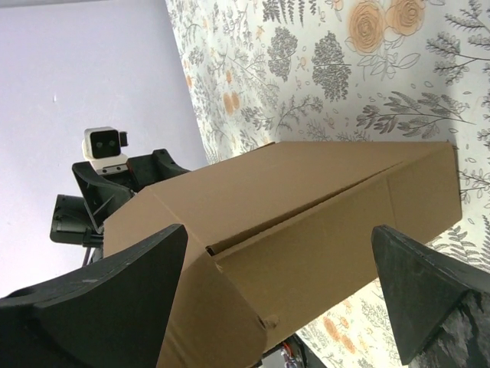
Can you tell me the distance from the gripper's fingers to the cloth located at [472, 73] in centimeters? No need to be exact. 16 centimetres
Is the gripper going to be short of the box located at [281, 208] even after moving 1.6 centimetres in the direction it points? Yes
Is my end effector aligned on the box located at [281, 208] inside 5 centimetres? Yes
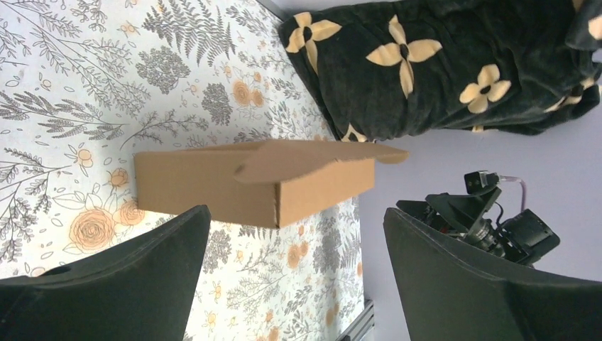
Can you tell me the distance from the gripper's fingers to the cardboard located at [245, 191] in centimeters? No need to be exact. 11 centimetres
